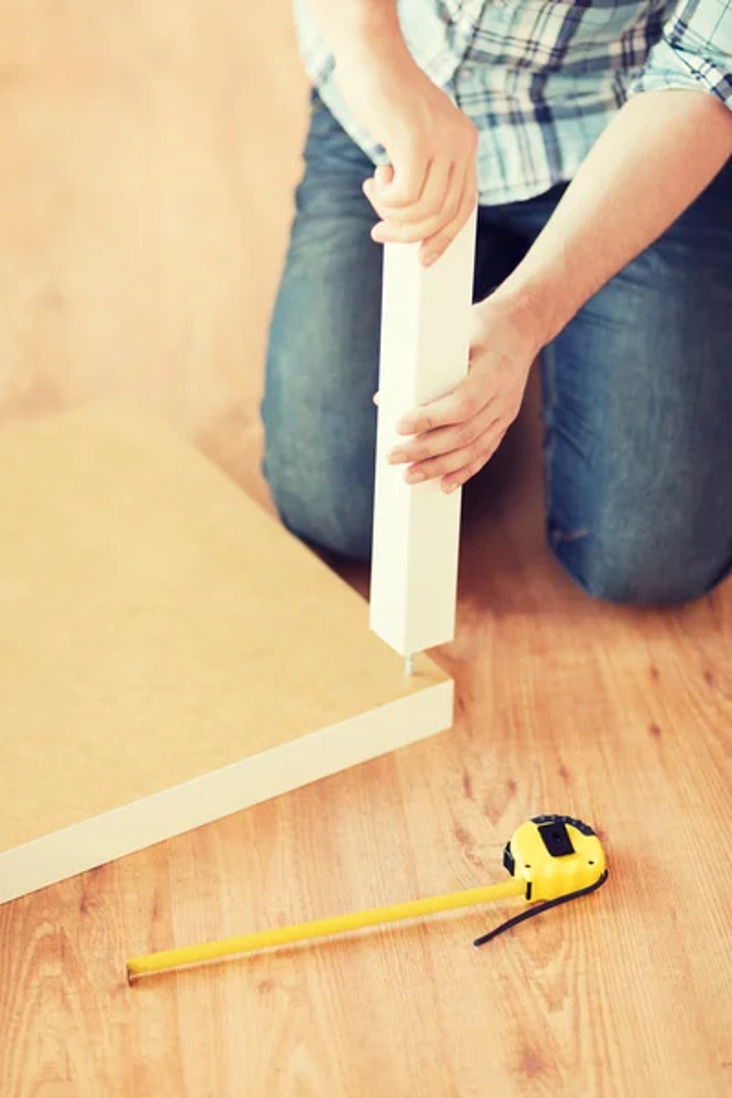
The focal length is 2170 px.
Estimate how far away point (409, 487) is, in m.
1.638
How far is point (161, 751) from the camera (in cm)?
172.3
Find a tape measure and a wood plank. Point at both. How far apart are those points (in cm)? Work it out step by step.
Tape measure: pixel (529, 868), depth: about 164.5 cm
Wood plank: pixel (399, 392), depth: about 161.8 cm
Gap in the image plane: about 37.2 cm
Depth gap = 164.5 - 161.8 = 2.7 cm
Distance = sqrt(gap in the image plane^2 + depth gap^2) = sqrt(37.2^2 + 2.7^2) = 37.3 cm
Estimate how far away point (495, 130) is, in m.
1.904
